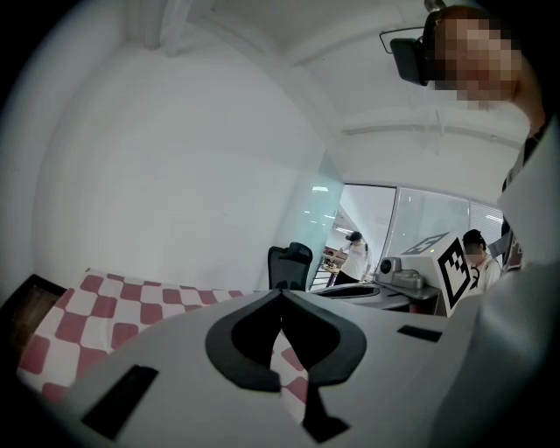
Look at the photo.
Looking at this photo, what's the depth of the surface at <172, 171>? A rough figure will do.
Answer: Maybe 28 inches.
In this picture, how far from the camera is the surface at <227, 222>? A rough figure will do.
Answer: I'd estimate 42 inches.
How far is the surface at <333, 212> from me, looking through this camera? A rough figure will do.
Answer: Somewhere near 82 inches.
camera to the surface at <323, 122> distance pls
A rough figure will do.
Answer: Maybe 65 inches.
